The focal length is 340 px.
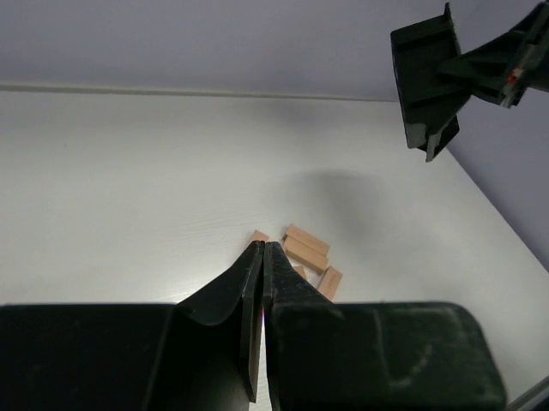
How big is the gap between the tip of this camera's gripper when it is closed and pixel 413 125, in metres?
0.377

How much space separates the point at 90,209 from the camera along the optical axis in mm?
462

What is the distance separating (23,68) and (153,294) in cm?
44.3

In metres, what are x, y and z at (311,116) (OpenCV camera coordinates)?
(0.080, -0.214, 0.766)

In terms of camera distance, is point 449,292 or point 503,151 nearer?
point 449,292

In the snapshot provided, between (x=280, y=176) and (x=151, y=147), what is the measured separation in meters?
0.230

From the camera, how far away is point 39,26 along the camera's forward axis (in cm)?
50.4

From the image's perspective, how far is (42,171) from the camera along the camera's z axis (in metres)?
0.471

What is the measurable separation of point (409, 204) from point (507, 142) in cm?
30.3

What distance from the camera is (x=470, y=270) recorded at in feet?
2.116

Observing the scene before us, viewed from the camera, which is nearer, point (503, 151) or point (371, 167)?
point (371, 167)

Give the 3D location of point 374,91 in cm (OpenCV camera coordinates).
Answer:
(26.7, -32.7, 91.5)

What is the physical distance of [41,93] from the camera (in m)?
0.553

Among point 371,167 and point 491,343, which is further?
point 371,167

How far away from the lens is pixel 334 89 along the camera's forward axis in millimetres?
855

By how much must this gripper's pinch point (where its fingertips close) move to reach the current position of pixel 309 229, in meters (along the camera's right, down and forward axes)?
(0.061, 0.016, 0.423)

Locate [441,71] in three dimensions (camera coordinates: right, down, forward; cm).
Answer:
(21.0, -17.7, 42.4)

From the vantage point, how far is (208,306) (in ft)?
0.251

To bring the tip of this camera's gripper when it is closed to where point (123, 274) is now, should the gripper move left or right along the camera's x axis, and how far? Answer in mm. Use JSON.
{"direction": "left", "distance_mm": 191}

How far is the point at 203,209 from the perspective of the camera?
20.64 inches

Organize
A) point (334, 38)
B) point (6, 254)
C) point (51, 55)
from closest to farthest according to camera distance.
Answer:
point (6, 254) < point (51, 55) < point (334, 38)

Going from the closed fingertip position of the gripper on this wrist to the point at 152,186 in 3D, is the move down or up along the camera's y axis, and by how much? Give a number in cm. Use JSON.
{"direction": "up", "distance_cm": 5.4}

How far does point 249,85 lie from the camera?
0.747 m

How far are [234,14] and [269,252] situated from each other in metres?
0.605

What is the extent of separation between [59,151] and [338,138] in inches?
21.04

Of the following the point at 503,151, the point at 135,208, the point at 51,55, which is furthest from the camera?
the point at 503,151

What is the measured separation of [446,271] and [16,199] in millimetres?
696
